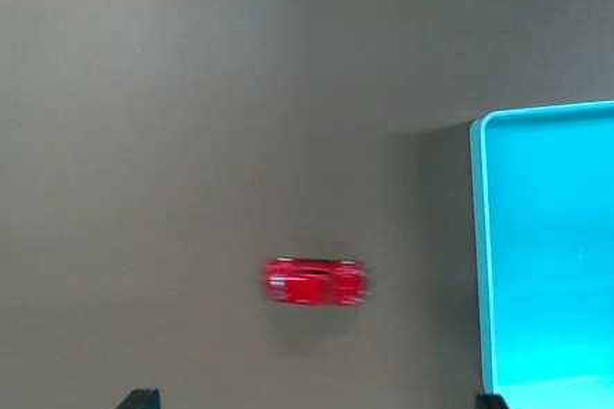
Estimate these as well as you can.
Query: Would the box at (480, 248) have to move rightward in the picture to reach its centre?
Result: no
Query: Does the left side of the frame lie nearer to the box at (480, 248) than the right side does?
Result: no
